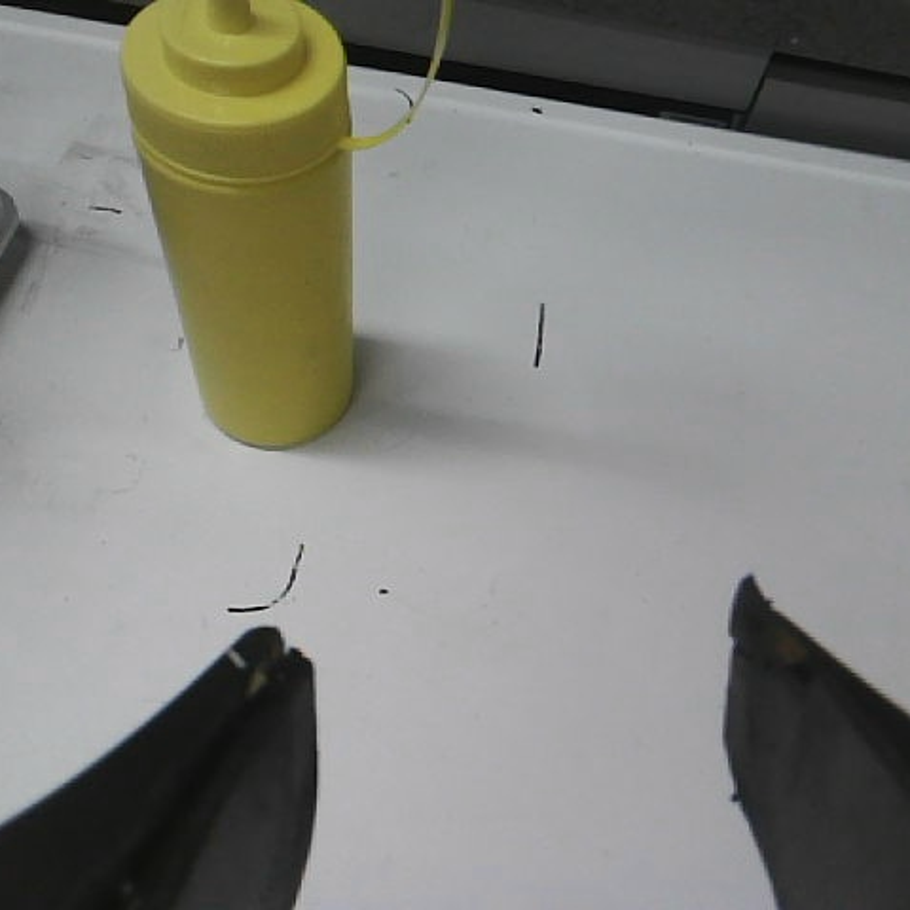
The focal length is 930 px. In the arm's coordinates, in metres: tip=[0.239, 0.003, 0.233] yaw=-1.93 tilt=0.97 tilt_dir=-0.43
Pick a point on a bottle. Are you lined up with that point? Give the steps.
Bottle: at (234, 84)
Spot straight below the gripper: below the image
Error right in the image ≈ -0.067 m
Error up in the image ≈ 0.177 m
Image right, in the arm's axes = (cos(yaw), sin(yaw)) = (cos(-1.93), sin(-1.93)) = (-0.352, -0.936)
Image up, in the arm's axes = (-sin(yaw), cos(yaw)) = (0.936, -0.352)
Move = error right * image right + error up * image up = -0.067 * (-0.352, -0.936) + 0.177 * (0.936, -0.352) = (0.189, 0.000) m
Goal = tip + move = (0.239, 0.003) + (0.189, 0.000) = (0.428, 0.003) m
Length of the move = sqrt(0.189^2 + 0.000^2) = 0.189 m
Lined up (within 0.02 m)? 0.189 >= 0.02, so no
